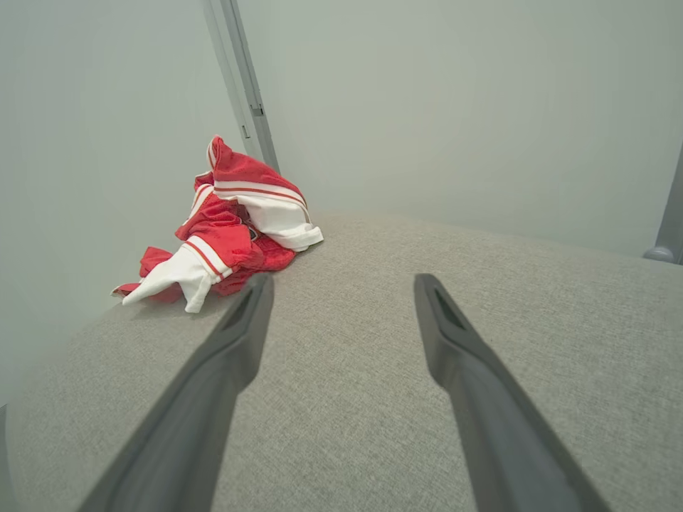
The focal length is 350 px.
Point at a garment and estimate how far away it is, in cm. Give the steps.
Pixel: (231, 228)
Endpoints: (188, 312), (277, 174)
Span in pixels = sqrt((277 - 188)^2 + (312 - 174)^2) = 164 px
Physical span ≈ 19.2 cm
Distance = focal length * physical span / span in pixels = 350 * 19.2 / 164 = 41.0 cm
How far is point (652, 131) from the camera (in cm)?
48.2
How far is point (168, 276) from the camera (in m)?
0.370
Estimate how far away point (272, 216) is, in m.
0.410
